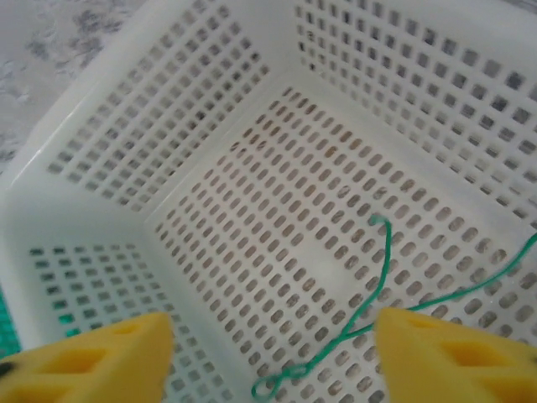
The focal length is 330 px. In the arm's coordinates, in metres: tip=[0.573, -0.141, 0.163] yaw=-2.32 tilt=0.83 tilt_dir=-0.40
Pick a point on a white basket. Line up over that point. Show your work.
White basket: pixel (210, 109)
Spot straight below the gripper: (345, 316)
Offset right in the image ≈ -0.088 m
Offset up in the image ≈ 0.157 m
Image right, in the arm's axes = (cos(yaw), sin(yaw)) = (cos(-2.32), sin(-2.32)) = (-0.681, -0.732)
Image up, in the arm's axes = (-sin(yaw), cos(yaw)) = (0.732, -0.681)
Move = offset right · image right + offset up · image up = -0.088 · (-0.681, -0.732) + 0.157 · (0.732, -0.681) = (0.175, -0.043) m
Target = tip + move = (0.573, -0.141) + (0.175, -0.043) = (0.748, -0.184) m
Length of the move = √(0.175² + (-0.043)²) = 0.180 m
Lined up before the move (within 0.02 m)? 0.180 ≥ 0.02, so no
